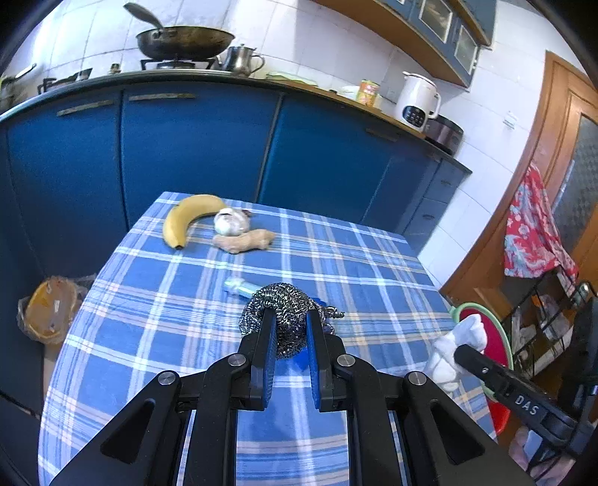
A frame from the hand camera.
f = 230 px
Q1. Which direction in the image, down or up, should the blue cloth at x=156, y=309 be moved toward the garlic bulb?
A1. up

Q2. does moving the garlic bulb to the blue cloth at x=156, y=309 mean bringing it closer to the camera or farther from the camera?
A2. closer

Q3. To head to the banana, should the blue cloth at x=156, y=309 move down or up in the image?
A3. up

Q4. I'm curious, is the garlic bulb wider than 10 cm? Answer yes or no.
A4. No.

